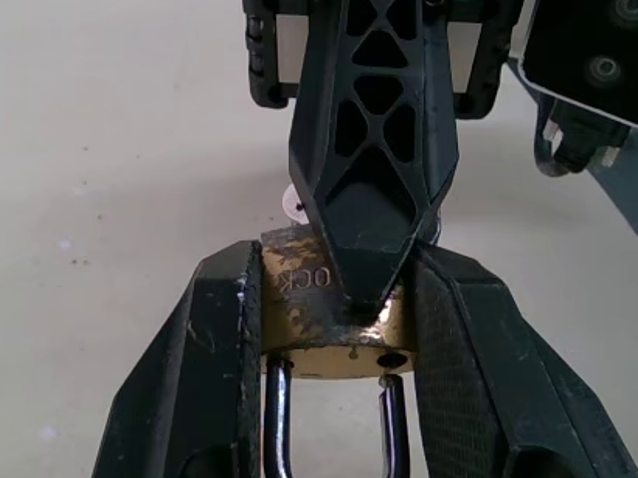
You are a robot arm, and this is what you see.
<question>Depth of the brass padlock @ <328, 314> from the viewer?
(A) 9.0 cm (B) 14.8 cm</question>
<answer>A</answer>
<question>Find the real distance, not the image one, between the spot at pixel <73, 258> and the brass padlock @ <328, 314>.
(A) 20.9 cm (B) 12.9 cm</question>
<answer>A</answer>
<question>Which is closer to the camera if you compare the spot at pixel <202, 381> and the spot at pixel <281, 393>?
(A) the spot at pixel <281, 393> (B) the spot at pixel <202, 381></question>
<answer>B</answer>
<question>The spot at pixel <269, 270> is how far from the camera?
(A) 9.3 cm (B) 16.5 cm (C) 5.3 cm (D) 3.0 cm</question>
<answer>A</answer>
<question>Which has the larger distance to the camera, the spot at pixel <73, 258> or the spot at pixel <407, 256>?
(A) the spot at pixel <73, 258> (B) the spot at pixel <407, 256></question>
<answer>A</answer>
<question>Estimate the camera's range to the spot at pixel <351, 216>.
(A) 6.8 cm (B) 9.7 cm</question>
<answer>B</answer>
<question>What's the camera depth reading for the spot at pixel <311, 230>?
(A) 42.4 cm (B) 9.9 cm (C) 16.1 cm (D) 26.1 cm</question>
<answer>B</answer>
